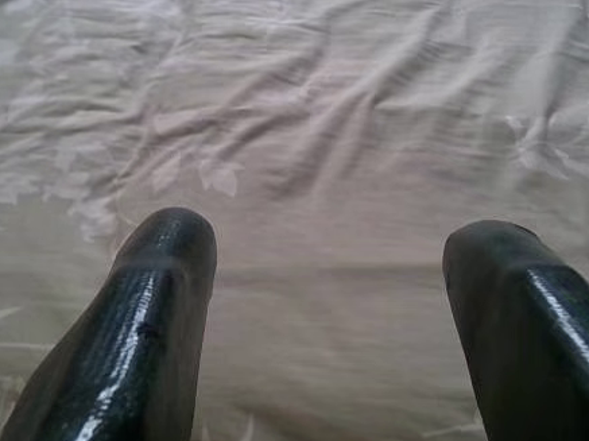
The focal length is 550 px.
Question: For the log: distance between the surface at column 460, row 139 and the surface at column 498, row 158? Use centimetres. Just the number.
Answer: 3.2

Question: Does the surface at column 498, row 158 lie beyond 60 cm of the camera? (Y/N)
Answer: N

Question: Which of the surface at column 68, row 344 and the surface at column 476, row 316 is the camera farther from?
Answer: surface at column 476, row 316

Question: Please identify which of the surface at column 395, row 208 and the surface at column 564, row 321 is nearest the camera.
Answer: surface at column 564, row 321

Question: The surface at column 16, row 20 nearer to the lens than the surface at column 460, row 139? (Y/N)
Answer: N

